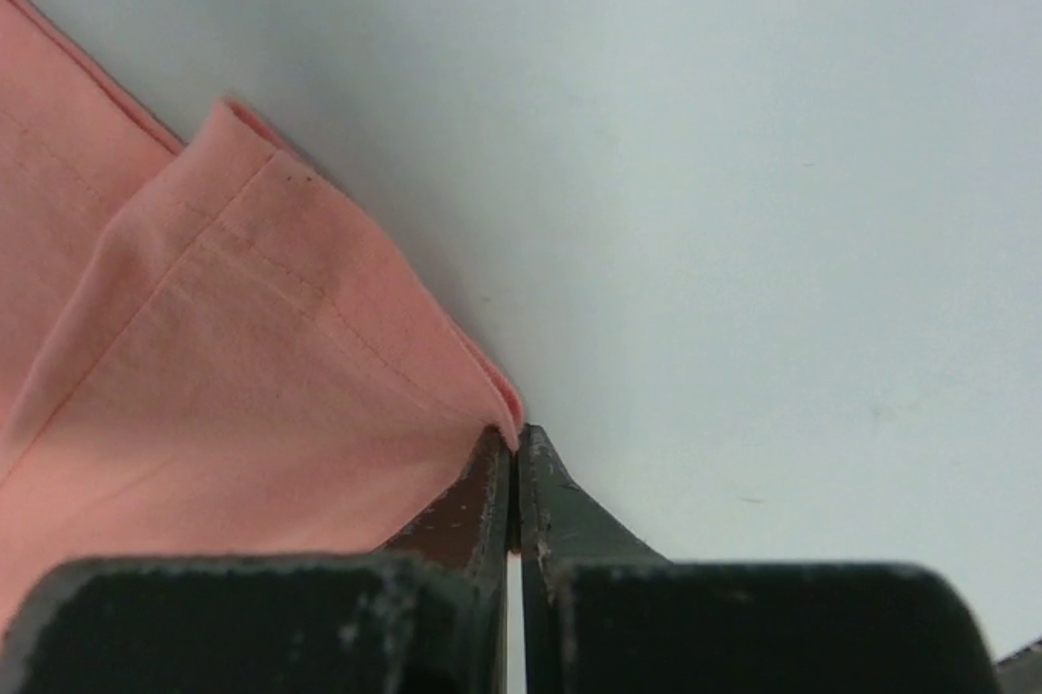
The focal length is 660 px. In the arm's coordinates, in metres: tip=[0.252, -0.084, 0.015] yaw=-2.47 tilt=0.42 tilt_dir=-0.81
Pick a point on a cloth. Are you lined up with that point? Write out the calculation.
Cloth: pixel (175, 376)
Going straight down, the gripper lands at: (516, 434)
Gap right in the image ≈ -0.070 m
Gap up in the image ≈ 0.020 m
Image right, in the arm's axes = (cos(yaw), sin(yaw)) = (cos(-2.47), sin(-2.47)) = (-0.783, -0.622)
Image up, in the arm's axes = (-sin(yaw), cos(yaw)) = (0.622, -0.783)
Move = gap right × image right + gap up × image up = -0.070 × (-0.783, -0.622) + 0.020 × (0.622, -0.783) = (0.067, 0.028) m
New position = tip + move = (0.252, -0.084) + (0.067, 0.028) = (0.319, -0.056) m
Length of the move = √(0.067² + 0.028²) = 0.073 m
Lined up (within 0.02 m)? 0.073 ≥ 0.02, so no
